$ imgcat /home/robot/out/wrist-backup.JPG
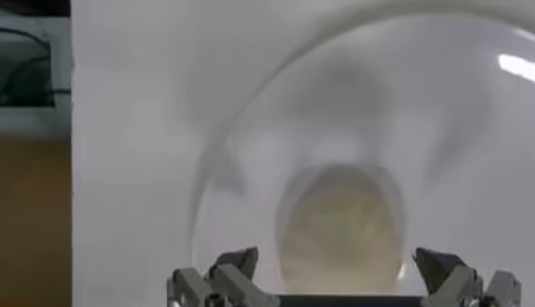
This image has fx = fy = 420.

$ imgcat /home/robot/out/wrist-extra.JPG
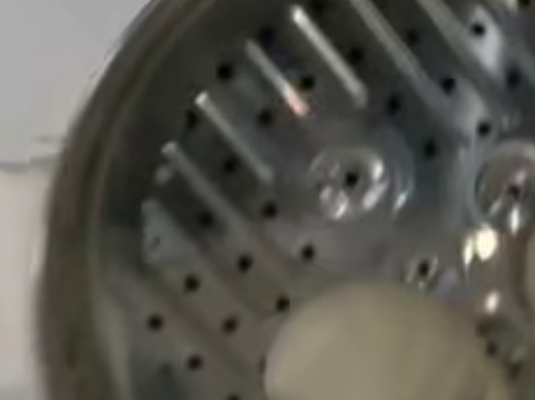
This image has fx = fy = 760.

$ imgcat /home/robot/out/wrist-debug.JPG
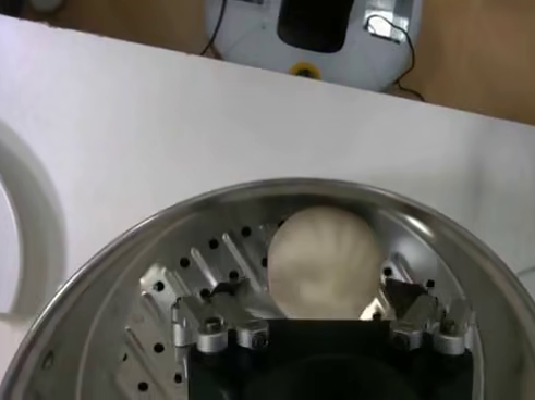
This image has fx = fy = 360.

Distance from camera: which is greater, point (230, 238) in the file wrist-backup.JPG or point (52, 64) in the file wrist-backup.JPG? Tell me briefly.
The more distant is point (52, 64) in the file wrist-backup.JPG.
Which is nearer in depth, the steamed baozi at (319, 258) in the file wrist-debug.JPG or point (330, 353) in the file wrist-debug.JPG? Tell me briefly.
Point (330, 353) in the file wrist-debug.JPG is closer.
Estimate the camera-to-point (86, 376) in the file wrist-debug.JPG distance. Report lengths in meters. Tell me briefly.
Somewhere near 0.227 meters.
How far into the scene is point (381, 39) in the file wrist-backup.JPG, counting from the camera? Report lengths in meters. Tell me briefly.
The depth is 0.261 meters.
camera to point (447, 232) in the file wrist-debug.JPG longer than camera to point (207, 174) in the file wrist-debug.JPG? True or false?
False
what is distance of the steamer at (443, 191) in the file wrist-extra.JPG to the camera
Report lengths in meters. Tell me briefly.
Looks like 0.324 meters.
